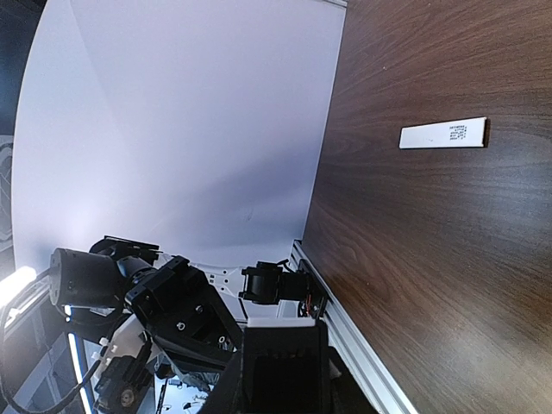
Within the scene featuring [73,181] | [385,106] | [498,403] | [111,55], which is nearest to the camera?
[498,403]

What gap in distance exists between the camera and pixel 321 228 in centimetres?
63.8

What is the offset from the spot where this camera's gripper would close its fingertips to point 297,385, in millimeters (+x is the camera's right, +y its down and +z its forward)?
(3, -7, -26)

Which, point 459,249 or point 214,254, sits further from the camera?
point 214,254

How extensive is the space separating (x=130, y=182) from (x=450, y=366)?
2.621 ft

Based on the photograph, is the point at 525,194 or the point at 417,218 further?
the point at 417,218

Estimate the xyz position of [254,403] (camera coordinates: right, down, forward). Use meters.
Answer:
(-0.007, 0.052, 0.064)

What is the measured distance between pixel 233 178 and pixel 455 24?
24.74 inches

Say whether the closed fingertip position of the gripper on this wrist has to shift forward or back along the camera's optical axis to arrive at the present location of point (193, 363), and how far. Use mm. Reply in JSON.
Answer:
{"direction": "forward", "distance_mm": 108}

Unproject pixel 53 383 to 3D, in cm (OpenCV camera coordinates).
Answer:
(-198.0, 155.7, 168.1)

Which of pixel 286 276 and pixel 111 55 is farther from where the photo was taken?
pixel 111 55

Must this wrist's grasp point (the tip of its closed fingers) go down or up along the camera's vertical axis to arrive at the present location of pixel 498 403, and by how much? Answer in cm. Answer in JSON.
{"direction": "down", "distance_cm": 10.1}

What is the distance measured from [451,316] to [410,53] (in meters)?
0.356

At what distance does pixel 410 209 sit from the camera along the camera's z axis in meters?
0.334

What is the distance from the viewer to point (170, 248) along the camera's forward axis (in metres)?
0.779

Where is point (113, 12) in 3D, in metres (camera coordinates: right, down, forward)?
(-0.486, -0.562, 0.626)

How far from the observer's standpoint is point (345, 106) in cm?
60.3

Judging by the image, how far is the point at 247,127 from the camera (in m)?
0.751

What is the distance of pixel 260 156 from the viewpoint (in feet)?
2.526

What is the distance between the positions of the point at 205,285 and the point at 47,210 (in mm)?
796

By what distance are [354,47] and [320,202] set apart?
14.64 inches

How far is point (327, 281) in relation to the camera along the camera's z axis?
0.557m

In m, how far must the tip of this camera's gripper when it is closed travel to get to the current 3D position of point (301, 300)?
0.537

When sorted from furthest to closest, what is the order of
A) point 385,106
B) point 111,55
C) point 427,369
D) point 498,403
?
1. point 111,55
2. point 385,106
3. point 427,369
4. point 498,403

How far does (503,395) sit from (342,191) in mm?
449

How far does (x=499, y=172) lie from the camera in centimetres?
20.3

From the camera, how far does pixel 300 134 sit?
2.539 ft
